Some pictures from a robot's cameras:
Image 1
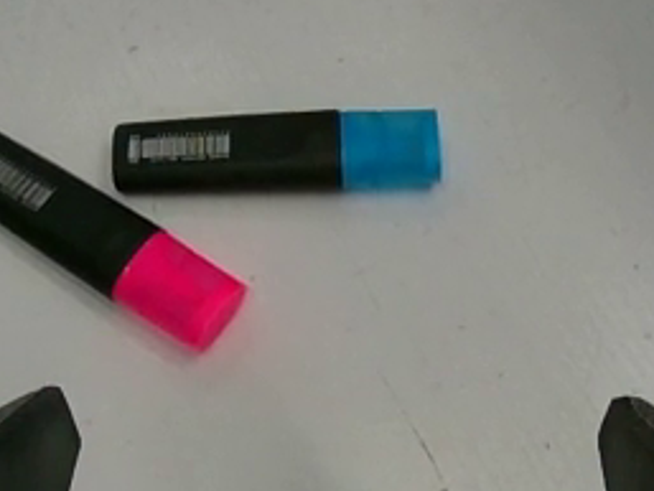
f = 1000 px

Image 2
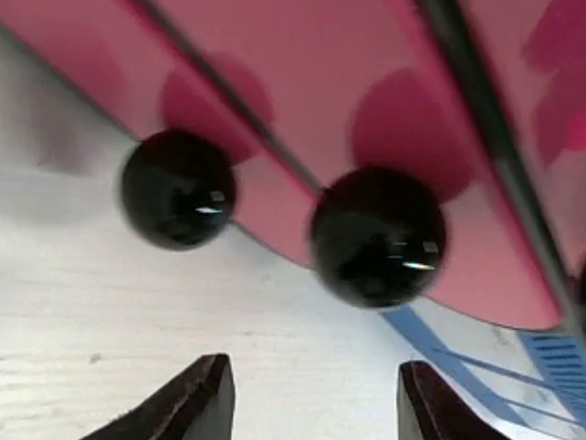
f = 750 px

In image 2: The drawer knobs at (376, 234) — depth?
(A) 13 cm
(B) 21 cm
(A) 13 cm
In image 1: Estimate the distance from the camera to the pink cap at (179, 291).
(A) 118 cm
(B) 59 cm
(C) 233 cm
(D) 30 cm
(D) 30 cm
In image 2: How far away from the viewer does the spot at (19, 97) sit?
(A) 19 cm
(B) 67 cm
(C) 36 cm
(A) 19 cm
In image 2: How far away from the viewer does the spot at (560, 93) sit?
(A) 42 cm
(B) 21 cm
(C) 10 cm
(C) 10 cm
